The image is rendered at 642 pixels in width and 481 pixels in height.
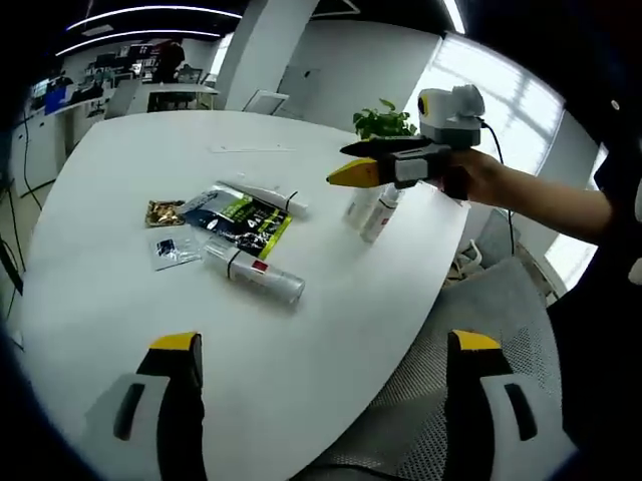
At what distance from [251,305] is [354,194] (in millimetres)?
276

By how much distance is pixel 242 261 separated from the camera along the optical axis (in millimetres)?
215

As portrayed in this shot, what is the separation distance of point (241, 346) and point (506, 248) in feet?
6.451

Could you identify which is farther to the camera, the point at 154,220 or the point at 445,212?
the point at 445,212

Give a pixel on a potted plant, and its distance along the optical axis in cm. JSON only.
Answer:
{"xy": [381, 120], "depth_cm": 94.5}

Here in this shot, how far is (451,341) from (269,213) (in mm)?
314

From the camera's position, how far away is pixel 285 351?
7.38 inches

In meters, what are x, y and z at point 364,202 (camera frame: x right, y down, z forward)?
(0.072, -0.068, 0.385)

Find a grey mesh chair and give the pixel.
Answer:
(441,391)

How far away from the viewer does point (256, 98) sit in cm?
98.3

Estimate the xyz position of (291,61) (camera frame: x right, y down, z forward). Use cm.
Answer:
(-62.6, -322.6, 279.0)

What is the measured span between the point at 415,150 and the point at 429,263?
1.025ft

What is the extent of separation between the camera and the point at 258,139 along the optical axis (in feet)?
2.089

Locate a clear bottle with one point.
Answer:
[256, 273]

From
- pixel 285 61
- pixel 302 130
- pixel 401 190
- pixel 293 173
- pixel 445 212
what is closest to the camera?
pixel 401 190

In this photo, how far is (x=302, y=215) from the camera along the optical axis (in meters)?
0.372

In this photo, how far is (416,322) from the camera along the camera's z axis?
282 mm

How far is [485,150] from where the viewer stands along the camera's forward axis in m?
1.748

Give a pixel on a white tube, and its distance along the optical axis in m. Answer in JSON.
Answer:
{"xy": [265, 197], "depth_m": 0.355}

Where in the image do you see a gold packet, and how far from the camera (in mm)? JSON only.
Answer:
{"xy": [164, 211], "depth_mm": 247}

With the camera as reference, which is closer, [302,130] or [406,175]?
[406,175]

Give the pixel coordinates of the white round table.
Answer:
(120, 301)

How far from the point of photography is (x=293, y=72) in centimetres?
285.3
